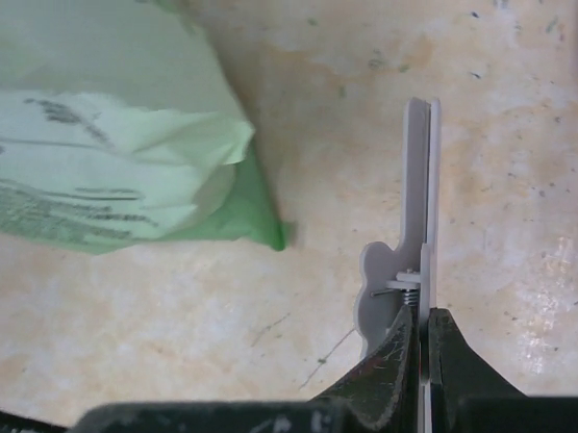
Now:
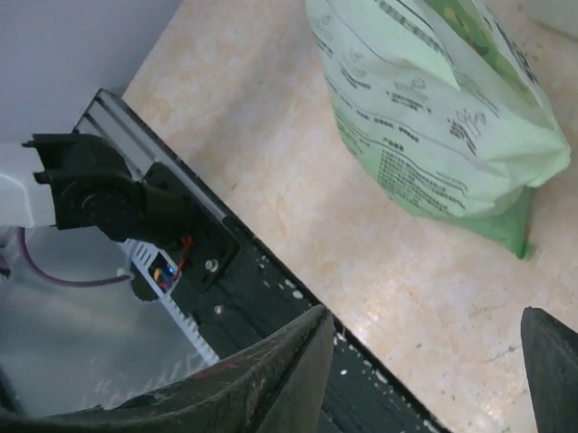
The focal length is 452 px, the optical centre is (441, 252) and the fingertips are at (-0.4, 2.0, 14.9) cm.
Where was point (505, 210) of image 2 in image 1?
[224, 200]
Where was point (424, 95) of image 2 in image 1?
out of view
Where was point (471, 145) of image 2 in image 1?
[96, 131]
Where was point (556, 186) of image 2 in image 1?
[285, 135]
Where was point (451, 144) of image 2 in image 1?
[66, 138]
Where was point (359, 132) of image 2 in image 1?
out of view
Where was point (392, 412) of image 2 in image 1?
out of view
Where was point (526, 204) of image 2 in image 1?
[255, 175]
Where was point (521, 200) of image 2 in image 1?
[241, 176]
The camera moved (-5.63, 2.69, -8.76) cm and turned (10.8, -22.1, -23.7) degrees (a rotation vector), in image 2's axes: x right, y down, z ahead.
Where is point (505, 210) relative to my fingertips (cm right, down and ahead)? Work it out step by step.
Same point in image 1: (224, 200)
Lens distortion: small
Without the rotation = (224, 200) rotated by (-10.8, 22.1, 23.7) degrees = (428, 244)
Disparity in x = 428 - 505 = -77 px
Pixels from centre = 428 - 441 = -13 px
Depth = (focal length · move right - pixels from centre · move ahead) / disparity = (452 · (-5.63) - (-13) · (-8.76)) / (-77) = (-2544.76 - 113.88) / (-77) = -2658.64 / (-77) = 34.5 cm
Right of the camera = (x - centre x) · depth / focal length = (505 - 441) · 34.5 / 452 = 4.9 cm
Down from the camera = (y - centre y) · depth / focal length = (210 - 252) · 34.5 / 452 = -3.2 cm
Offset = (right, down, depth) - fingertips = (4.9, -3.2, 34.5) - (-0.4, 2.0, 14.9) = (5.3, -5.2, 19.6) cm
If I closed now, would that point be between the fingertips? no
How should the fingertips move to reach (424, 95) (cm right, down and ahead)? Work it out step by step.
Same point in image 1: out of view, so can't triangulate
Estimated depth ≈ 29.9 cm
Right of the camera = (x - centre x) · depth / focal length = (424 - 441) · 29.9 / 452 = -1.1 cm
Down from the camera = (y - centre y) · depth / focal length = (95 - 252) · 29.9 / 452 = -10.4 cm
Offset = (right, down, depth) - fingertips = (-1.1, -10.4, 29.9) - (-0.4, 2.0, 14.9) = (-0.7, -12.4, 15.0) cm
If I closed now, would that point be between the fingertips? no
